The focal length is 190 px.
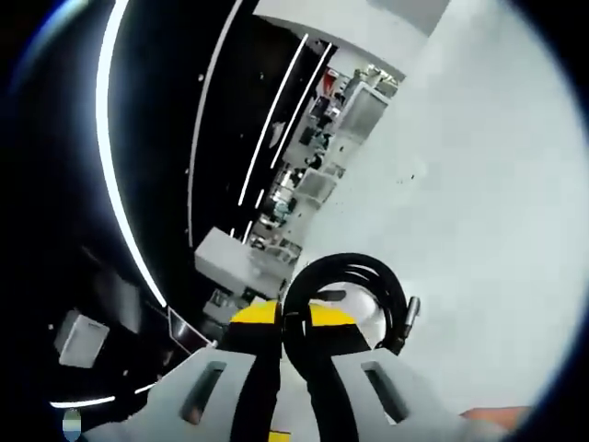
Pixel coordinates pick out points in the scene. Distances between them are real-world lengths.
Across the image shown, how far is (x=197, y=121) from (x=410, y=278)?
138.91 inches

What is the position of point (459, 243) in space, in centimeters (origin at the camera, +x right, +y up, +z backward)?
(17.2, -2.4, -14.6)

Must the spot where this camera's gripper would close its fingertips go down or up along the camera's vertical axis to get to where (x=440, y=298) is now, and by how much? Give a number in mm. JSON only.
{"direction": "down", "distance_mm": 22}

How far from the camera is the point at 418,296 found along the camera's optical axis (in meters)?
0.172

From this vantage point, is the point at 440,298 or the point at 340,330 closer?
the point at 340,330

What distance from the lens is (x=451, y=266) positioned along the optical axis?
0.145 meters

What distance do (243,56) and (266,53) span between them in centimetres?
74.5

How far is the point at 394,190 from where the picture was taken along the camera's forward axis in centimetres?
34.8

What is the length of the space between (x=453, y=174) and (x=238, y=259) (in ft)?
16.502

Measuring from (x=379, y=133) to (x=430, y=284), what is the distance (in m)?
0.615

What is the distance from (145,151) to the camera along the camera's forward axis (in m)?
2.046

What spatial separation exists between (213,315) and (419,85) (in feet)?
21.734

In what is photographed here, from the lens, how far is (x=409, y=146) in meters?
0.350

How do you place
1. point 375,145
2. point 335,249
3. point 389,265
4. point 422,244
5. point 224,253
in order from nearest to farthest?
point 422,244 < point 389,265 < point 335,249 < point 375,145 < point 224,253

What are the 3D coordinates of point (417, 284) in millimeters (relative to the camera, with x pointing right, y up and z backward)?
(143, -74, -184)

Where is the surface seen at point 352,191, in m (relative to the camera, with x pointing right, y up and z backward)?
(0.199, 0.098, -0.632)

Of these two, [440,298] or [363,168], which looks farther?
[363,168]

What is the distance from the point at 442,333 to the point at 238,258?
16.570 feet

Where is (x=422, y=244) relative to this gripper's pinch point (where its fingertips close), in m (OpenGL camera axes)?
(0.152, 0.024, -0.078)

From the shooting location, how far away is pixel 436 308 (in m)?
0.137

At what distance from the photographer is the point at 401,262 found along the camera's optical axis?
9.17 inches

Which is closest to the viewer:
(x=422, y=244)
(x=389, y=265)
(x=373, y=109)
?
(x=422, y=244)

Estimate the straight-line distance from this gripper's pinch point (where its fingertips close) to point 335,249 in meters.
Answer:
0.411

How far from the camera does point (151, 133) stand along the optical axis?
6.415 ft

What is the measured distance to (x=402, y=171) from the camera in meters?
0.342

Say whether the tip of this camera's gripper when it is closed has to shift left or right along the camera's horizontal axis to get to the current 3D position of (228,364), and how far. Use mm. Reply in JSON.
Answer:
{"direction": "left", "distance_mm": 36}

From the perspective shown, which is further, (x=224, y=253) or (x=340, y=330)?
(x=224, y=253)
